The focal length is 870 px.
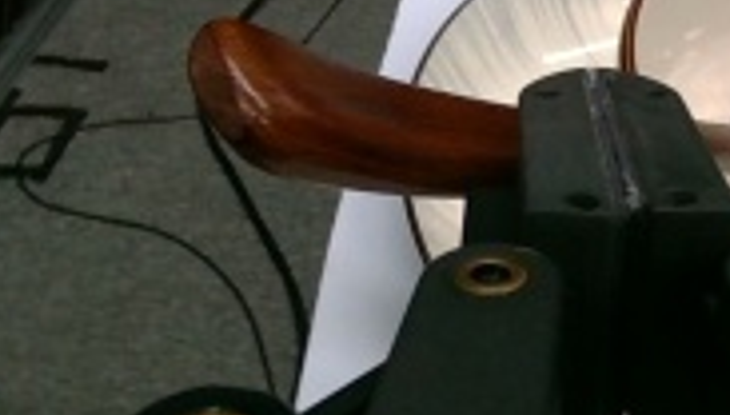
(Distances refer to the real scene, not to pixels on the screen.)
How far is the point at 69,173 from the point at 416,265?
3.162 feet

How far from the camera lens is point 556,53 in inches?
9.29

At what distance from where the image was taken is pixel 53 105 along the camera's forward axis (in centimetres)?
117.7

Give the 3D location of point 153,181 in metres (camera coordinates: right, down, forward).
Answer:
(-0.242, -0.033, 1.090)

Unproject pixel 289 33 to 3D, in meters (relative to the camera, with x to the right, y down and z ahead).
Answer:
(-0.102, -0.246, 1.250)

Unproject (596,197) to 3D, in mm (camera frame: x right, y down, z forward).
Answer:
(23, -1, 83)

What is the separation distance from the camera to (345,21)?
4.133 ft

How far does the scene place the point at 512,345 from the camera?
67mm

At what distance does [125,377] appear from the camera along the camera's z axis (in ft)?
3.053

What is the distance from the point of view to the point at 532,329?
0.068 metres

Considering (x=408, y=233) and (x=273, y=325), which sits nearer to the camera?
(x=408, y=233)

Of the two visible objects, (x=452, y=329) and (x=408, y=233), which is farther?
(x=408, y=233)

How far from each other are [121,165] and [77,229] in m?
0.100

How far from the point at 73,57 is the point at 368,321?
1.123m

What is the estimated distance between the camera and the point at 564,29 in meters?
0.237

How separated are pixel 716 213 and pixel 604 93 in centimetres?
3.7

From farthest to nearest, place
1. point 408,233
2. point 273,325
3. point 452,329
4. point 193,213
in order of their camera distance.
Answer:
point 193,213 → point 273,325 → point 408,233 → point 452,329

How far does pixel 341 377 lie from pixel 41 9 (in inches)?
48.30

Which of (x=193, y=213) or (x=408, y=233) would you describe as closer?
(x=408, y=233)

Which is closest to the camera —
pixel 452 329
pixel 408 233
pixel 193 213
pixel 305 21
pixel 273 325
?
pixel 452 329

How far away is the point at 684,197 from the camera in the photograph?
0.081m

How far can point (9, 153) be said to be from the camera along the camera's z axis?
112.9cm

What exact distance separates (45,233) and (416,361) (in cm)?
104.5
